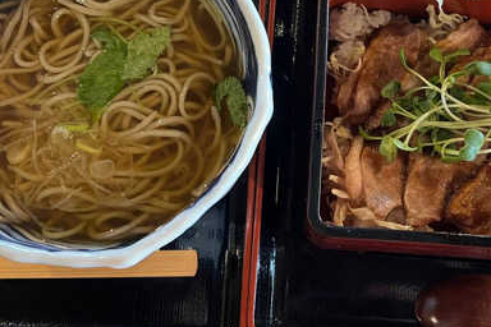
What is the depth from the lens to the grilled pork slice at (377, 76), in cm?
47.4
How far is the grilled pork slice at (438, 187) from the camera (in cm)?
45.4
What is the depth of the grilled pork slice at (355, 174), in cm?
45.3
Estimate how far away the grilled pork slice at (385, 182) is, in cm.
45.7
